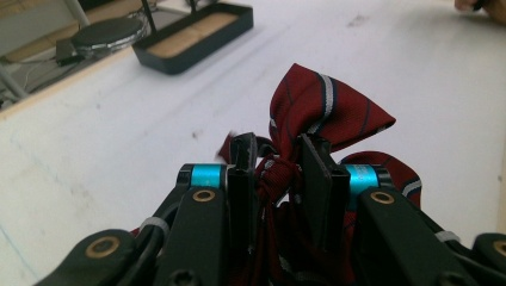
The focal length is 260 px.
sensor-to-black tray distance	36.2 cm
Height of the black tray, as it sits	3.1 cm
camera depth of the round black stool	106.5 cm
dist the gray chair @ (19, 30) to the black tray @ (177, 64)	168.0 cm
